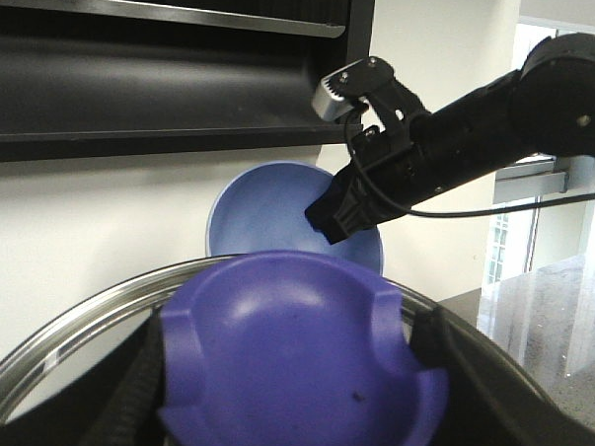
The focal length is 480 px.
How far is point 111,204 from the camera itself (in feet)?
1.677

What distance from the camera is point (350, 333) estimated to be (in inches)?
4.51

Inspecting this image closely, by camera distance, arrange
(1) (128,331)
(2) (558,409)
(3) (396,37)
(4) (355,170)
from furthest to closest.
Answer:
(3) (396,37)
(4) (355,170)
(1) (128,331)
(2) (558,409)

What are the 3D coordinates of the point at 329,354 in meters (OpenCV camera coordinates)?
(0.007, 0.030, 0.112)

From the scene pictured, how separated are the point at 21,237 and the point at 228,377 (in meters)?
0.445

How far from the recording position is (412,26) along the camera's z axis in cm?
67.6

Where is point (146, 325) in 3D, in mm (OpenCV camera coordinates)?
(-31, 21, 103)

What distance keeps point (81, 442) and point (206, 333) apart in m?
0.035

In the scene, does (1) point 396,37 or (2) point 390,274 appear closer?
(1) point 396,37

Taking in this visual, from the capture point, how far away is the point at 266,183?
401 millimetres

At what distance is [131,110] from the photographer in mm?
458

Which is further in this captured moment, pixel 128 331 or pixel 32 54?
pixel 32 54

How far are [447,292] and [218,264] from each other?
0.807m

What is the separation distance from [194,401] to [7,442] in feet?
0.121

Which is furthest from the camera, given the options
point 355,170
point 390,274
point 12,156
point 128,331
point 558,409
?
point 390,274

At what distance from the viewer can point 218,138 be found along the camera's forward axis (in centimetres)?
48.5

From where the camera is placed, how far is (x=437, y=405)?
0.311 feet

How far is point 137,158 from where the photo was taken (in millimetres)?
515

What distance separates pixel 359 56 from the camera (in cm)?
54.7

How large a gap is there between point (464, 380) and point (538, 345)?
73.4 cm

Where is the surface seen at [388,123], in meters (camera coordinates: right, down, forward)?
(0.063, -0.069, 0.334)

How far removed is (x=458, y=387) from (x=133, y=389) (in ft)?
0.198

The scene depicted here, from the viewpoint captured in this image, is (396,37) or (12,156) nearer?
(12,156)
